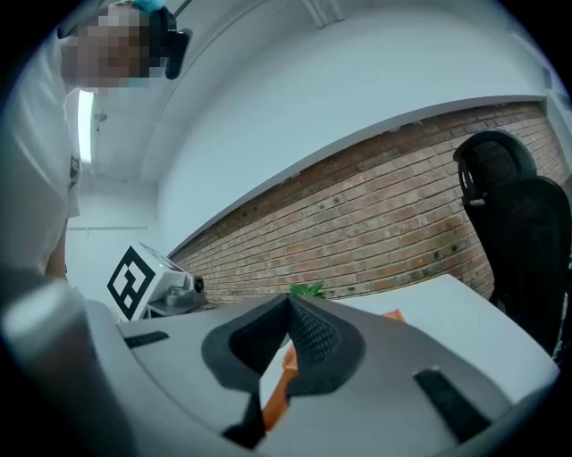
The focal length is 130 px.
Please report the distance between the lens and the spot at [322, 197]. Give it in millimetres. approx. 713 mm
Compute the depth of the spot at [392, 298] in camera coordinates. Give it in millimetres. approx. 379 mm
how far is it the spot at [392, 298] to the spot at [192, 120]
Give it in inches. approx. 100.7 in
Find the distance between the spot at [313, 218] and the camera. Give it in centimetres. approx. 73.9 cm
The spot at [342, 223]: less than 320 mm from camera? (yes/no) no
